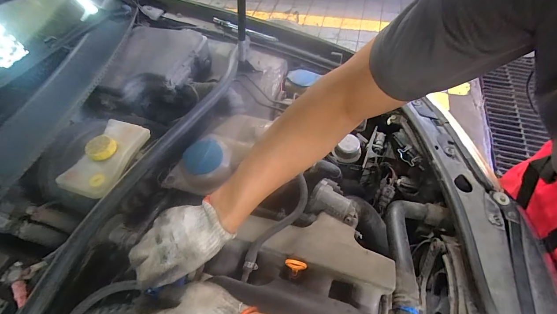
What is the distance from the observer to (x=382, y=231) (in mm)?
648

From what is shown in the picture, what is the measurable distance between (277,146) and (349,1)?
2657 millimetres

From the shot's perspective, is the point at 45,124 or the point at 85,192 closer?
the point at 85,192

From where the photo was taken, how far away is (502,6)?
216 millimetres

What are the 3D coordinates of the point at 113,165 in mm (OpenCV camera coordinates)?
(-309, 16, 512)

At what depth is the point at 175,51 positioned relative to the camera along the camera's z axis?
2.265ft

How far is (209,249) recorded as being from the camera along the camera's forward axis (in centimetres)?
38.6

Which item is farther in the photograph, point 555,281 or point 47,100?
point 47,100

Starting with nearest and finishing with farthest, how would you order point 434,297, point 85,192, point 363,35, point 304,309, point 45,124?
point 304,309
point 85,192
point 45,124
point 434,297
point 363,35

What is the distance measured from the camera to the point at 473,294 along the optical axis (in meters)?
0.48

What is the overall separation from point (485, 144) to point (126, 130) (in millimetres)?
1781

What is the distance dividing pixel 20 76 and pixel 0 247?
0.33 meters

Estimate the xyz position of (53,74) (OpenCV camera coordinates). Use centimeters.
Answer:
(-49.2, -18.1, 59.8)

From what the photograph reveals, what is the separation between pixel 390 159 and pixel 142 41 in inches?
30.32

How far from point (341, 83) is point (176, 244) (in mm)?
299

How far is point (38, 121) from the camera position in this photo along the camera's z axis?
0.56m

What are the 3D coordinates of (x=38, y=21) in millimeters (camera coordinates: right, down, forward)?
(-885, -501, 1010)

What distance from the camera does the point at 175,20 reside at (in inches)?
33.15

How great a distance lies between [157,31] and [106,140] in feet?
1.31

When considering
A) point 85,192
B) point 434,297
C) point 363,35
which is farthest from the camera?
point 363,35

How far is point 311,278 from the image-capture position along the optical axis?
0.49m

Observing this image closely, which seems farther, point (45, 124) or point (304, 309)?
point (45, 124)

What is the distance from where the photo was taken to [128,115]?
27.33 inches
